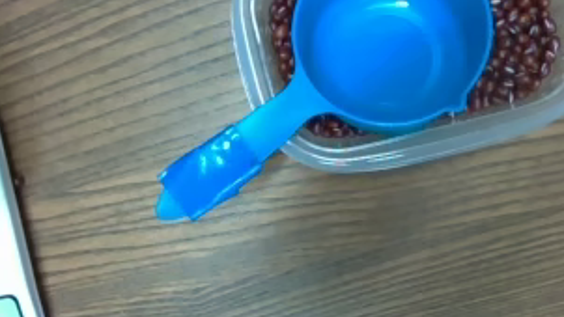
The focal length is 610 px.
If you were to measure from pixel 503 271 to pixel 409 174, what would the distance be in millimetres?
77

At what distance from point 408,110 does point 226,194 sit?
0.095 meters

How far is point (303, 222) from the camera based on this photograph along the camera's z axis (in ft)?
1.132

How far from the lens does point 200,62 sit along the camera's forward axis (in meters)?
0.344

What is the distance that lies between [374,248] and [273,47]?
0.432 ft

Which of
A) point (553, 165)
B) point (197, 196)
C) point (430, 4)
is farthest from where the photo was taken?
point (553, 165)

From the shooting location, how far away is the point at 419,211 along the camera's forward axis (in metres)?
0.341

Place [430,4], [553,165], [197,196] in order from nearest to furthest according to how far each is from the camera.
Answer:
[197,196], [430,4], [553,165]

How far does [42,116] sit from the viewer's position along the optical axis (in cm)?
35.1

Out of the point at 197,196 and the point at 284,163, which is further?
the point at 284,163

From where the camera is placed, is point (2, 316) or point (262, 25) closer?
point (262, 25)

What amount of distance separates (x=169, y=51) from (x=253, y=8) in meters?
0.090

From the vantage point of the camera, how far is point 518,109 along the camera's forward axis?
26.6cm

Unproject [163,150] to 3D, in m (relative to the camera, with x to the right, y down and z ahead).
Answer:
(-0.067, -0.005, 0.348)

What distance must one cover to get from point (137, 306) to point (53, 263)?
5.5 cm

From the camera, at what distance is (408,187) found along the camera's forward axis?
34.0cm

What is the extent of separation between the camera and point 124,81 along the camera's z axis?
0.347m

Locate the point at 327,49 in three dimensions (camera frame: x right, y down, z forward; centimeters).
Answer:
(2.3, -5.4, 29.9)

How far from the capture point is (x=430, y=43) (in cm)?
30.8

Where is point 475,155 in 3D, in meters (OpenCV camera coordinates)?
(0.109, -0.002, 0.337)

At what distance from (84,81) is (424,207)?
20.6 cm

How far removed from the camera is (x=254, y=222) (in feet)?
1.138

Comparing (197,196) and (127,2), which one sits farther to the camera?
(127,2)
